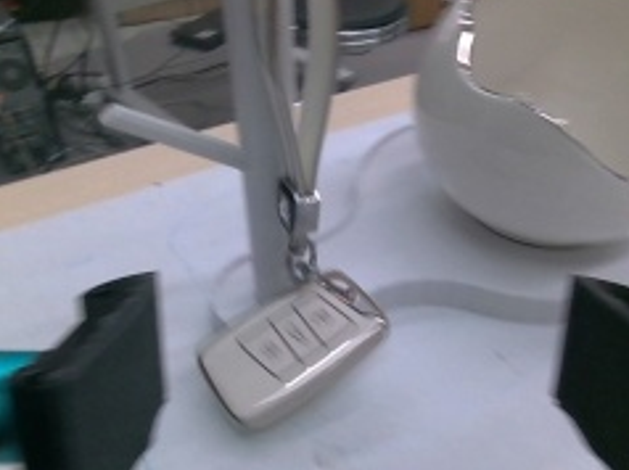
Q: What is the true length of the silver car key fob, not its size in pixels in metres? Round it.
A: 0.07 m.
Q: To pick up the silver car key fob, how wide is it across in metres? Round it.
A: 0.04 m.
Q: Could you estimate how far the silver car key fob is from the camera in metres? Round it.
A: 0.22 m.
